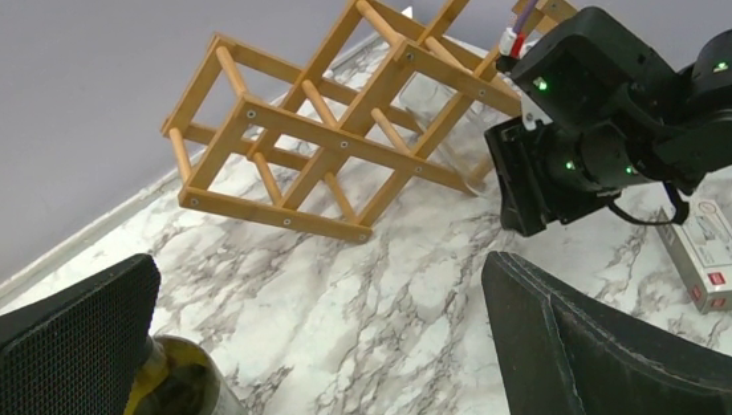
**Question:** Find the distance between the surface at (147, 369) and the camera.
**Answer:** 33.7 centimeters

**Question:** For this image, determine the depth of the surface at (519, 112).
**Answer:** 62.2 centimeters

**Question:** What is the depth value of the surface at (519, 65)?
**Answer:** 40.4 centimeters

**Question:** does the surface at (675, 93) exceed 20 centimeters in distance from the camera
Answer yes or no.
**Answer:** Yes

